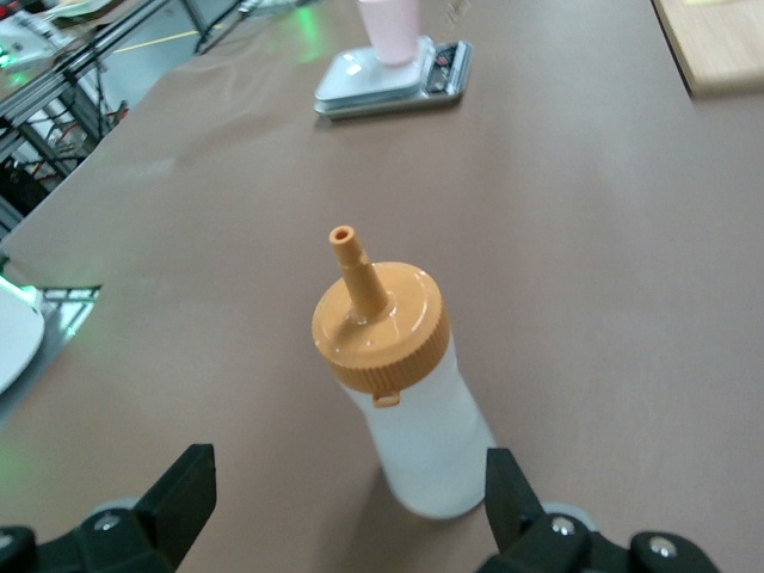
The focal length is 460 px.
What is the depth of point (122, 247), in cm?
56.2
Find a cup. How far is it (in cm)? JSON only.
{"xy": [389, 24], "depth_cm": 56.9}
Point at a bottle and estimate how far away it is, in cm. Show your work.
Position in the image: (412, 399)
Opposite edges: (350, 397), (452, 343)
Apparent size = sqrt((452 - 350)**2 + (397 - 343)**2) = 115 px
True size ~ 4.6 cm
Depth = focal length * true size / apparent size = 460 * 4.6 / 115 = 18.4 cm
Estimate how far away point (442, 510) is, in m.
0.262
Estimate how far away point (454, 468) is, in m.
0.240
